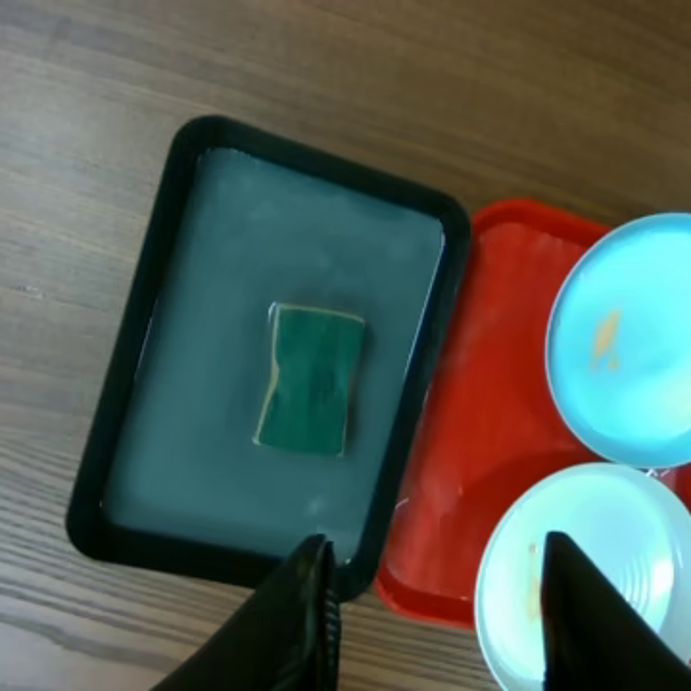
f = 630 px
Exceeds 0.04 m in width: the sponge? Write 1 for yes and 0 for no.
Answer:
1
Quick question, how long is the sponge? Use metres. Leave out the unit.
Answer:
0.090
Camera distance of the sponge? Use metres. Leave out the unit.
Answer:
0.387
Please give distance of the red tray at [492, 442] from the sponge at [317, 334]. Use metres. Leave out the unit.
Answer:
0.148
